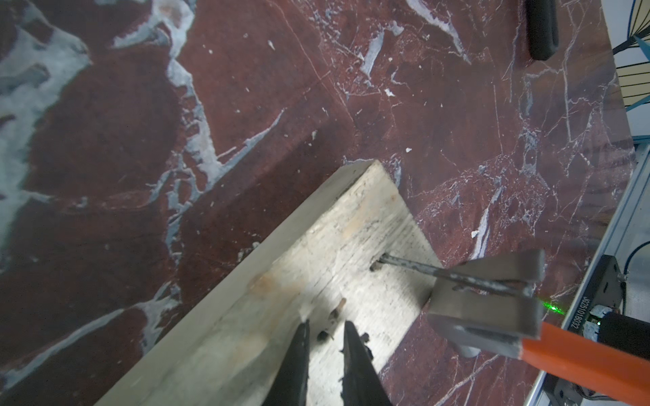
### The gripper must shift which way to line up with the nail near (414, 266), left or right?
Should be right.

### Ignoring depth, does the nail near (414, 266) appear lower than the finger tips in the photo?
No.

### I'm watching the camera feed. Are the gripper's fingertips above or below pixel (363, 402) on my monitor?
In the camera image, the gripper's fingertips are above pixel (363, 402).

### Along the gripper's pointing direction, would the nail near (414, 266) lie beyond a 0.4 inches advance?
Yes

